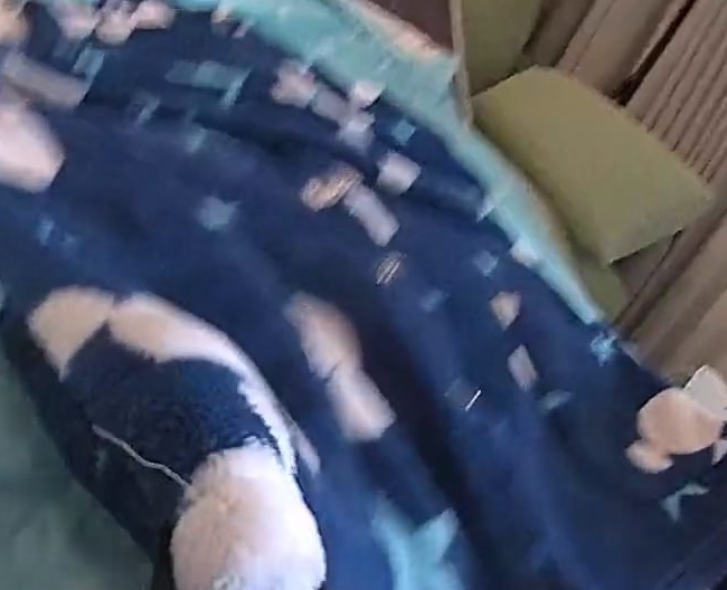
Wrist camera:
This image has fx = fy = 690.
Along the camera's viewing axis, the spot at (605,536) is 11.1 inches out.
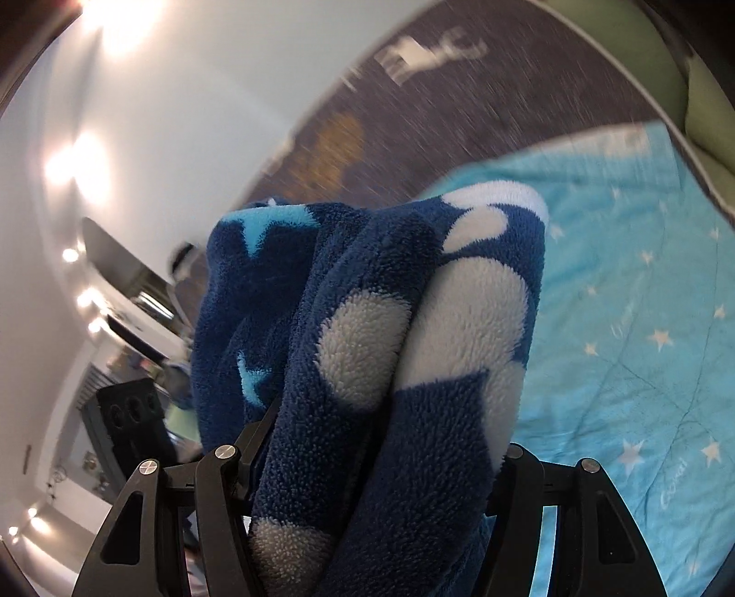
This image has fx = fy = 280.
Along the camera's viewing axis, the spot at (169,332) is 99.0 inches out.
